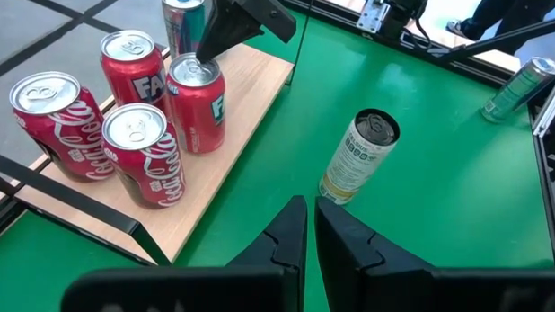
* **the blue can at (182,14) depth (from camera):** 14 inches.
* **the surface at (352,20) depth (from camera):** 29 inches.
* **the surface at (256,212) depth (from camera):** 16 inches.
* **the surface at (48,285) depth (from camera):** 13 inches.
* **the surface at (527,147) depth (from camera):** 23 inches.
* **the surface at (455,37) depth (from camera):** 30 inches.
